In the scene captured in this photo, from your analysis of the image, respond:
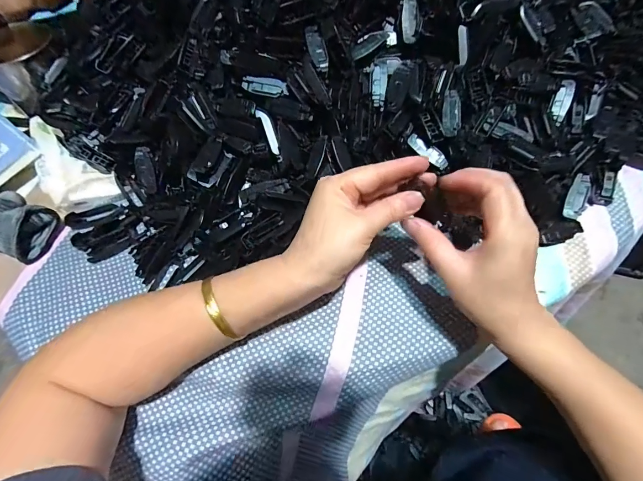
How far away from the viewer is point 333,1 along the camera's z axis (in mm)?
334

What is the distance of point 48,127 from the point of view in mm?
418

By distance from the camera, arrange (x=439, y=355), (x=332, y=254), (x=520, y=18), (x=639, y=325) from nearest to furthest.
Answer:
(x=332, y=254)
(x=439, y=355)
(x=520, y=18)
(x=639, y=325)

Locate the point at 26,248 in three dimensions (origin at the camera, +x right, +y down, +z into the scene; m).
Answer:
(-0.305, 0.008, 0.349)

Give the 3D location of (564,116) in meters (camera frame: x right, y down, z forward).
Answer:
(0.250, -0.127, 0.347)

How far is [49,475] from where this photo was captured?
0.190 m

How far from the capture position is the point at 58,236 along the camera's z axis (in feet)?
1.197

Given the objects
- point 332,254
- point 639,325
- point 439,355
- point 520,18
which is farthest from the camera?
point 639,325

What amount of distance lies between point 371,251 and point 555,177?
200 mm

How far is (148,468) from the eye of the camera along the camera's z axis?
0.924ft

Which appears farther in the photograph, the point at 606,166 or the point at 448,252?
the point at 606,166

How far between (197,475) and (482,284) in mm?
287

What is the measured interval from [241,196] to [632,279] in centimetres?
143.5

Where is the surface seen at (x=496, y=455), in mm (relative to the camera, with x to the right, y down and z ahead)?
(181, 223, 349)

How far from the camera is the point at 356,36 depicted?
0.342 meters

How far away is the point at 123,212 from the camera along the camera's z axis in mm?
371

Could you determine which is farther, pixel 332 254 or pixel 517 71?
pixel 517 71

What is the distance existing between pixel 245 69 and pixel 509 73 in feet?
0.870

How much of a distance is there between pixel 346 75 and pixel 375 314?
23.8cm

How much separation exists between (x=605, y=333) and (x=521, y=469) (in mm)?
1096

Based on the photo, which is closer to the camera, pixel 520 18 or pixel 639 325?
pixel 520 18

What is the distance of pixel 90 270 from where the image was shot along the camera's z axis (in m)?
0.347

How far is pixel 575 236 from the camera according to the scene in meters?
0.349
